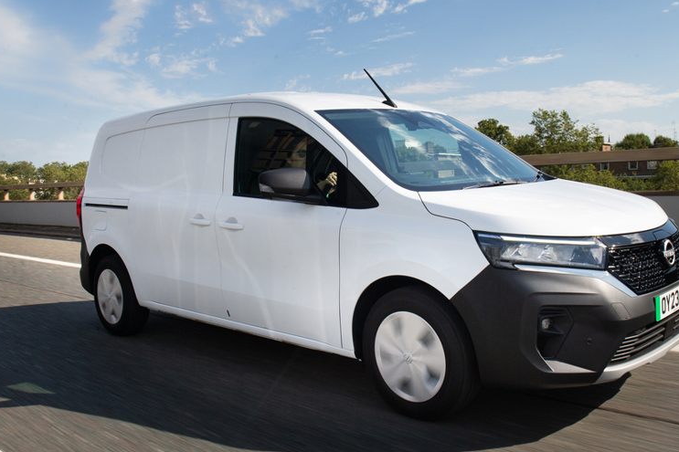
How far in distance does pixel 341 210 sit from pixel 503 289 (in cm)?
104

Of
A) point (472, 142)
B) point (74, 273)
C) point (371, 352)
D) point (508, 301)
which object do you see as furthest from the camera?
point (74, 273)

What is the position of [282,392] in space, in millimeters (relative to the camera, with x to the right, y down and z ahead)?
(-327, 972, 3800)

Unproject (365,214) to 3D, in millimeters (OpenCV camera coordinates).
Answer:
(136, -63, 3311)

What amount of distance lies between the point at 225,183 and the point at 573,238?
2320mm

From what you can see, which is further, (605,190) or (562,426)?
(605,190)

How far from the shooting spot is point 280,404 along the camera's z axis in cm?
359

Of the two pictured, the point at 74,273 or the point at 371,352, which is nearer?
the point at 371,352

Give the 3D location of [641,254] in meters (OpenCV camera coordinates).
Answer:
(1.43, 0.13, 2.93)

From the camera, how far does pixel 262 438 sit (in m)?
3.16

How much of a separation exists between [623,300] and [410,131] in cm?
170

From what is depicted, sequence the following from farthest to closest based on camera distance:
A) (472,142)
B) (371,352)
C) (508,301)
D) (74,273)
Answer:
(74,273)
(472,142)
(371,352)
(508,301)

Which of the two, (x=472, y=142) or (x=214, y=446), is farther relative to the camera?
(x=472, y=142)

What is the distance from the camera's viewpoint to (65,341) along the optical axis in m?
5.36

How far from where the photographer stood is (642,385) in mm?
3510

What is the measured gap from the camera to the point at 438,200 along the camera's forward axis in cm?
309

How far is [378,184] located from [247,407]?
1439 mm

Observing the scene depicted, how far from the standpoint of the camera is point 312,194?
354cm

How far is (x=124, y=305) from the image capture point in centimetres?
522

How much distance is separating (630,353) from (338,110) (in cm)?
212

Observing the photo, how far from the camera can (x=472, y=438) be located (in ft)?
9.82

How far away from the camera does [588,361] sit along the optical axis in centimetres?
275

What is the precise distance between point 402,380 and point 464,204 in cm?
94
